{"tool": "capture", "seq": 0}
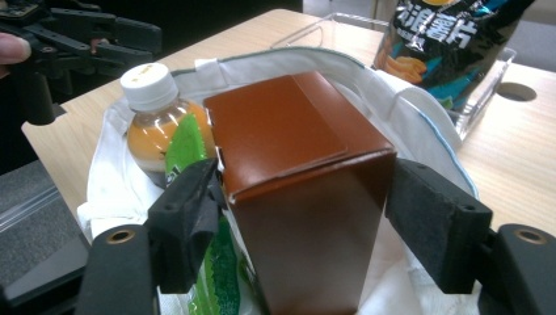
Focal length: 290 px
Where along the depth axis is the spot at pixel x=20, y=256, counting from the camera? 98.0 centimeters
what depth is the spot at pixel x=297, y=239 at 8.9 centimeters
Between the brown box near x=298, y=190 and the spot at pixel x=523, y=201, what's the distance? 30.6 centimeters
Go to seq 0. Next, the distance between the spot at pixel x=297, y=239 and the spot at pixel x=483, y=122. 37.4 centimeters
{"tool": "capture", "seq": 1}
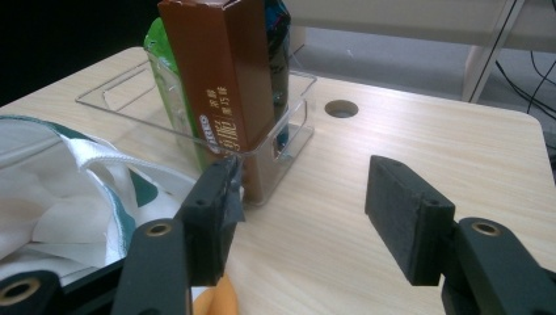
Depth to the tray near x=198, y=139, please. 26.3 centimeters
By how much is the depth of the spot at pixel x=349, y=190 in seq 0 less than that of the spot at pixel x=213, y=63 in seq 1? 12.0 centimeters
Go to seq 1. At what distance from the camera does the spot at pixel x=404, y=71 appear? 181.4 centimeters
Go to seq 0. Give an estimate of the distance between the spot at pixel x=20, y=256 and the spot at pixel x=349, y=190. 132.0 centimeters
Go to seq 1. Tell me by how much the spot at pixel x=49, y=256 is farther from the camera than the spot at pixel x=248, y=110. 3.6 centimeters
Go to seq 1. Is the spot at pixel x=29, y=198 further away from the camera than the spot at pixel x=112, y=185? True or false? true
